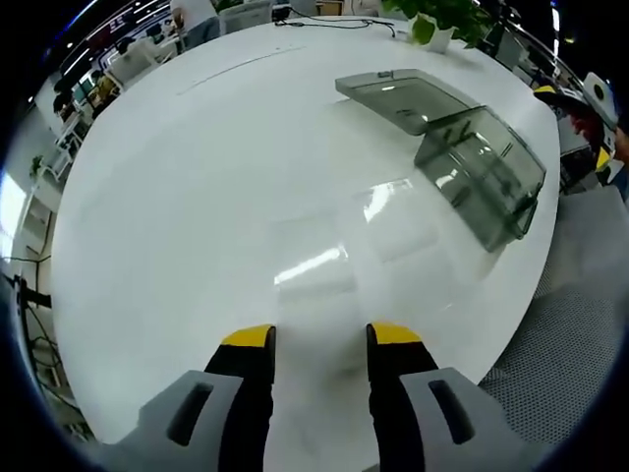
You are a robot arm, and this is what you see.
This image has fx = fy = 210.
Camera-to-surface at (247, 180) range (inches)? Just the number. 6.5
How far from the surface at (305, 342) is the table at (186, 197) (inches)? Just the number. 6.2
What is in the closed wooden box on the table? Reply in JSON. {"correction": "The box is not closed or wooden; it is a see-through grey box with its lid open.", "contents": null}
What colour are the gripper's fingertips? The gripper's fingertips are yellow.
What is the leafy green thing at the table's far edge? A potted plant
